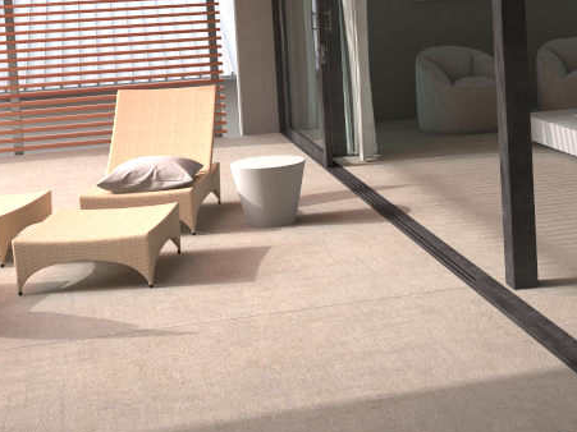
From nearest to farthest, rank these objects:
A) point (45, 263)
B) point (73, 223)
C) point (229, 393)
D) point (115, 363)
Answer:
1. point (229, 393)
2. point (115, 363)
3. point (45, 263)
4. point (73, 223)

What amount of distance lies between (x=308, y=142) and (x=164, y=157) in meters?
2.67

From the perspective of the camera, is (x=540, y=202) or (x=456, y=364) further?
(x=540, y=202)

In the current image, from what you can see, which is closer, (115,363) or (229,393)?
(229,393)

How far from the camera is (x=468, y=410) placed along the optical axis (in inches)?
161

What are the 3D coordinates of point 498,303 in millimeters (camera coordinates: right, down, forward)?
(955, 402, 5199)

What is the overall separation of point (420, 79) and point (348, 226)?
3.82 meters

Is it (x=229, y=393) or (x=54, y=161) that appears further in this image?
(x=54, y=161)

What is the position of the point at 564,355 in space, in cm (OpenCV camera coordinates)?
(108, 55, 445)

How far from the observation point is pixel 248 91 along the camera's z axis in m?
11.4

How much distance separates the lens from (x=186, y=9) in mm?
15597

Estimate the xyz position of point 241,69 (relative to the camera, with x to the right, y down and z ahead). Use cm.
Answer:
(-48, -146, 1140)

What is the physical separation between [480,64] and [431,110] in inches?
30.9

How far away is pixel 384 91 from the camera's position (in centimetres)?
1167

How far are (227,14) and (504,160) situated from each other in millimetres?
10745

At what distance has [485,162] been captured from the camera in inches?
348

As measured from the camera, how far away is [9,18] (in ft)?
36.2

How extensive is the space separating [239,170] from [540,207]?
6.24ft

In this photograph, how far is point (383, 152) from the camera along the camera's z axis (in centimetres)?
970

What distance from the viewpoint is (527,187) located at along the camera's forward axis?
17.4 ft

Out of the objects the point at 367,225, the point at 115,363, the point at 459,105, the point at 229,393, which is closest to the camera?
the point at 229,393

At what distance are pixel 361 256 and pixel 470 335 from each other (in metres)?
1.55

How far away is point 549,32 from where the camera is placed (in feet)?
38.8
